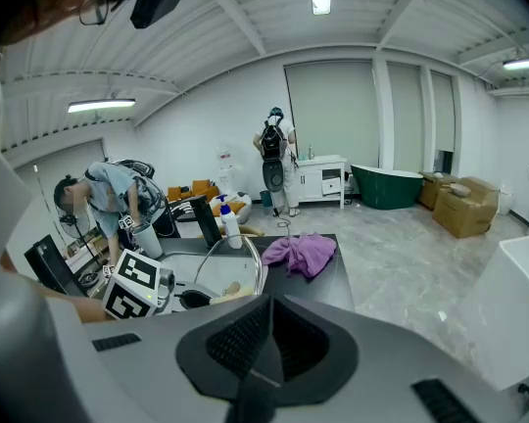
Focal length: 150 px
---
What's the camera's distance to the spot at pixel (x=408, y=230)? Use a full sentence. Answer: The picture puts the spot at pixel (x=408, y=230) at a depth of 1.37 meters.
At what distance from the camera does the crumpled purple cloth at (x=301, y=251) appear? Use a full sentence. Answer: The camera is separated from the crumpled purple cloth at (x=301, y=251) by 0.32 meters.
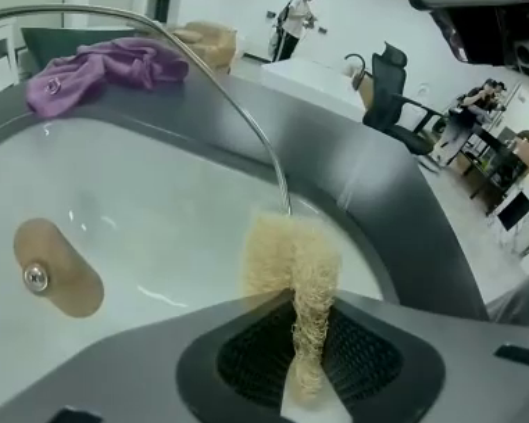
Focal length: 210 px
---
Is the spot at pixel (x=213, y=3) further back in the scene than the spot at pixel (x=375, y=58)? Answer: yes
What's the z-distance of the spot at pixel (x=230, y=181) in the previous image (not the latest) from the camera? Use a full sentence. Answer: The spot at pixel (x=230, y=181) in the previous image (not the latest) appears at a camera distance of 2.84 meters.
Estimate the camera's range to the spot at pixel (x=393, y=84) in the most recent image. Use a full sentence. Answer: In camera coordinates, the spot at pixel (x=393, y=84) in the most recent image has a depth of 1.40 meters.
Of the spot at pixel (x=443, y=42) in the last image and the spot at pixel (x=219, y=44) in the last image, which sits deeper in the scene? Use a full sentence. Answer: From the camera's viewpoint, the farther of the spot at pixel (x=443, y=42) in the last image and the spot at pixel (x=219, y=44) in the last image is the spot at pixel (x=443, y=42) in the last image.
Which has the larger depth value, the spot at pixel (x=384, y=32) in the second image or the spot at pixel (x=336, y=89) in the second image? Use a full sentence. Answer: Seen from the camera, of the spot at pixel (x=384, y=32) in the second image and the spot at pixel (x=336, y=89) in the second image the further one is the spot at pixel (x=384, y=32) in the second image.
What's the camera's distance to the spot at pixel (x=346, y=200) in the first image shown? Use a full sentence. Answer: As far as I can tell, the spot at pixel (x=346, y=200) in the first image shown is 2.39 meters from the camera.
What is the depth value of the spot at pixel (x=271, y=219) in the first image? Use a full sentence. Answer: The spot at pixel (x=271, y=219) in the first image sits 2.37 meters from the camera.
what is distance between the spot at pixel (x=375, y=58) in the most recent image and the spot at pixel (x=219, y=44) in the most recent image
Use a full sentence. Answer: The straight-line distance between the spot at pixel (x=375, y=58) in the most recent image and the spot at pixel (x=219, y=44) in the most recent image is 1.73 meters.
